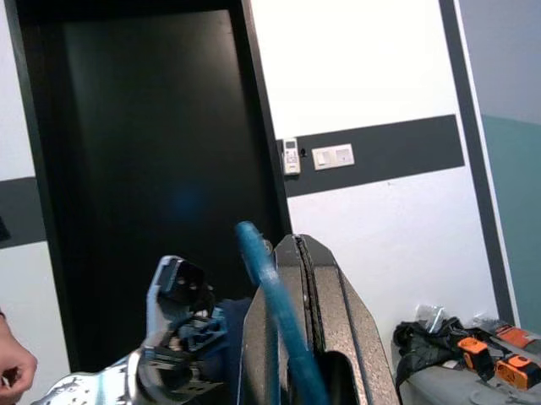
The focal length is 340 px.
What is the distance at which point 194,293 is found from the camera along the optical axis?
0.360 metres

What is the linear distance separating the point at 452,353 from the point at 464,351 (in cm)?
5.6

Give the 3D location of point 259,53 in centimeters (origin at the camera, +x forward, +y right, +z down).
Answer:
(123.3, -3.0, -52.4)

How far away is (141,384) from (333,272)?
264 millimetres

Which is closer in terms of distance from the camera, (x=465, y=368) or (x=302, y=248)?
(x=302, y=248)

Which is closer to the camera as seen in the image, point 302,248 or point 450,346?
point 302,248

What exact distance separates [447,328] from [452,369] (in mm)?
155

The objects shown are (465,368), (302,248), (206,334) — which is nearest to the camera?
(302,248)

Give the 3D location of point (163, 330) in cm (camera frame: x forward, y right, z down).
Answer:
(30.5, -9.4, 11.9)

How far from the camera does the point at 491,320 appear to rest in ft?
4.263

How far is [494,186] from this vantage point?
4.460 ft

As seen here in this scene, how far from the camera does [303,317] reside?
2.95 inches

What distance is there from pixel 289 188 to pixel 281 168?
8.1cm

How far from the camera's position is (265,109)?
122.7cm

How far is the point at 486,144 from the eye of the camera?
136.1 cm

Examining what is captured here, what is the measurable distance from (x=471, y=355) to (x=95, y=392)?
112.4 centimetres

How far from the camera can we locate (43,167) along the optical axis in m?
1.094

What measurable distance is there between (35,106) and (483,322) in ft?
5.789

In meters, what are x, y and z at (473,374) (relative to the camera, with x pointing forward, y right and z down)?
(1.034, 0.631, 0.542)

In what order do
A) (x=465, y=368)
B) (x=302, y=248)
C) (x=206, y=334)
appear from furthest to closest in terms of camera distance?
(x=465, y=368)
(x=206, y=334)
(x=302, y=248)

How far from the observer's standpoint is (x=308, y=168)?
1.273 m

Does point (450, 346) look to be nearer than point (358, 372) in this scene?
No

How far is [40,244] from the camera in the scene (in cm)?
118.3
